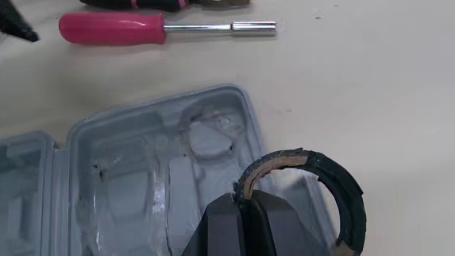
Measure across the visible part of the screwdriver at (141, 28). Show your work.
True span ≈ 17.4 cm
Edge pixels: (59, 28), (275, 28)
Span in the image = 275 - 59 = 216 px
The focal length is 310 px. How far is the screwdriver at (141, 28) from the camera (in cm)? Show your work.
Depth = focal length × true span / span in the image = 310 × 17.4 / 216 = 25.0 cm
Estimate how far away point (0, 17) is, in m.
0.140
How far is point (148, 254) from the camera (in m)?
0.176
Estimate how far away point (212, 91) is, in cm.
19.8
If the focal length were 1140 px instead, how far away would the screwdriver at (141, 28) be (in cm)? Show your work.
Depth = focal length × true span / span in the image = 1140 × 17.4 / 216 = 91.8 cm
